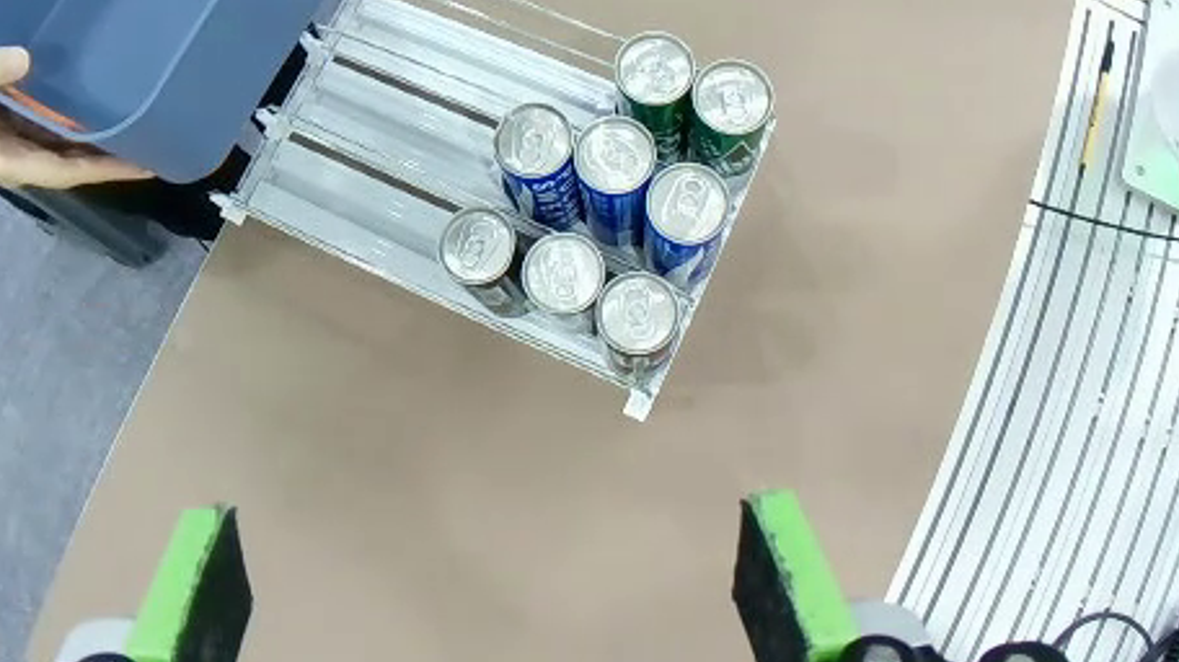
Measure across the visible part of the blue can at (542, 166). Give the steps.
Actual size ≈ 4.4 cm
Edges: (503, 172), (572, 163)
Size in the image = √((572 - 503)² + (172 - 163)²) = 70 px
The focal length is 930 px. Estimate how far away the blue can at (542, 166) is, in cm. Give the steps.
Depth = focal length × actual size / size in the image = 930 × 4.4 / 70 = 58.5 cm
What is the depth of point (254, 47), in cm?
53.3
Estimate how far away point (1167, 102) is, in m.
0.762
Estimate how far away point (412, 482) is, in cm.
67.9
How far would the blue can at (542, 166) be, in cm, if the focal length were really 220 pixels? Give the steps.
Depth = focal length × actual size / size in the image = 220 × 4.4 / 70 = 13.8 cm
